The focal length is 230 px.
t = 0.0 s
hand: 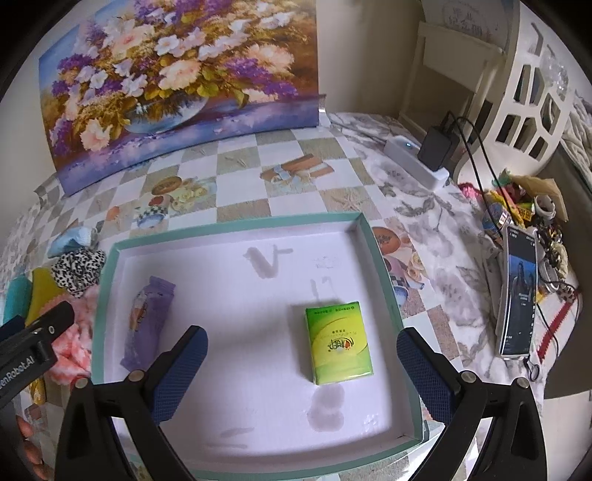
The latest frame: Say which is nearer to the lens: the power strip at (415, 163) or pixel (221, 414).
pixel (221, 414)

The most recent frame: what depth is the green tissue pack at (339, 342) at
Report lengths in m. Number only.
0.167

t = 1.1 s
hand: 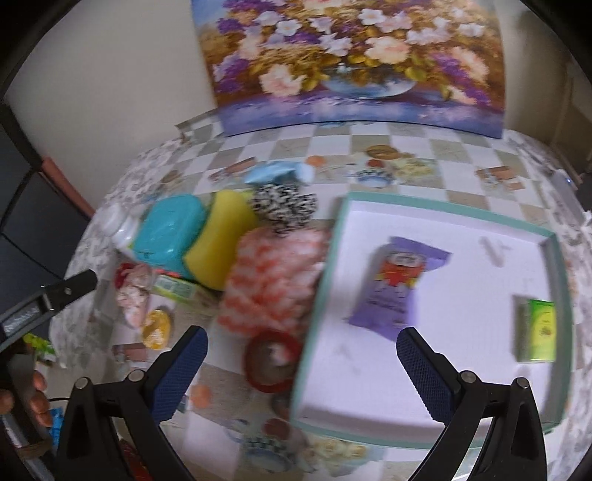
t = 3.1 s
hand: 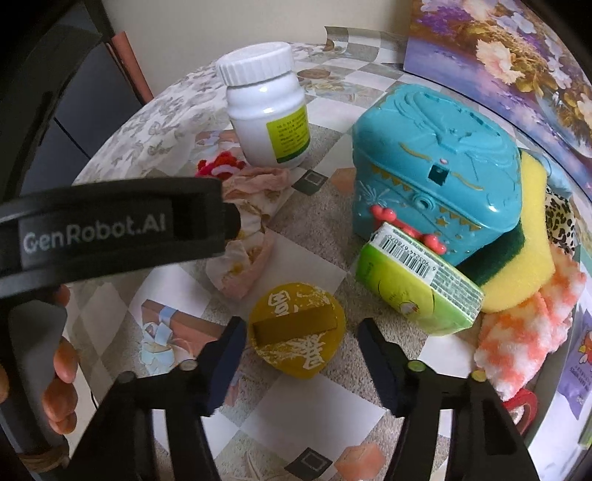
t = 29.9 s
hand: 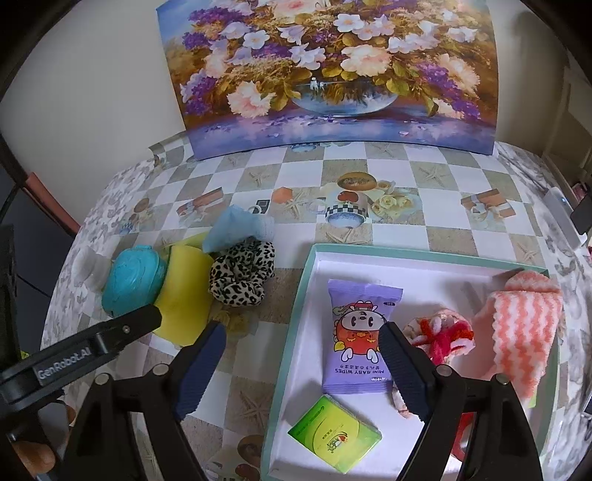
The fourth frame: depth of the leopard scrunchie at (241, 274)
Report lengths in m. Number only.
0.219

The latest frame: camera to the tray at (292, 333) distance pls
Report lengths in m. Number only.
0.188

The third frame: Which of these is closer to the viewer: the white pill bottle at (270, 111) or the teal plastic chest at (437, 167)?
teal plastic chest

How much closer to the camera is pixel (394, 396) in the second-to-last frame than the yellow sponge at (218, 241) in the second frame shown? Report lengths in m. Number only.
0.134

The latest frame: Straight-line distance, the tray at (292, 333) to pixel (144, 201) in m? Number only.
0.434

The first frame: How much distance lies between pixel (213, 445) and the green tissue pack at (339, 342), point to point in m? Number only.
0.145

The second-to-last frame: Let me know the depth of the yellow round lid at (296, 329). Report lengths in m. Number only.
0.113

